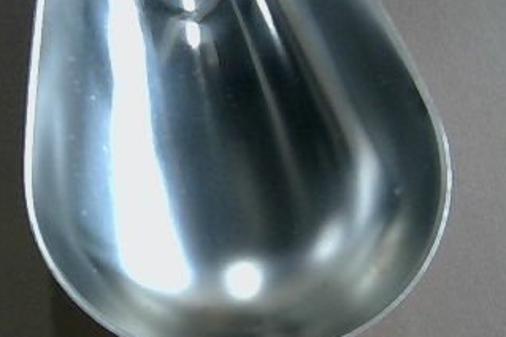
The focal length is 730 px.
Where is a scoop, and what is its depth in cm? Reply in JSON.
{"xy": [235, 162], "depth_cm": 19.5}
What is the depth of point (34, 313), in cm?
20.5
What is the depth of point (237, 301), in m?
0.180
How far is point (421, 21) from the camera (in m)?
0.220
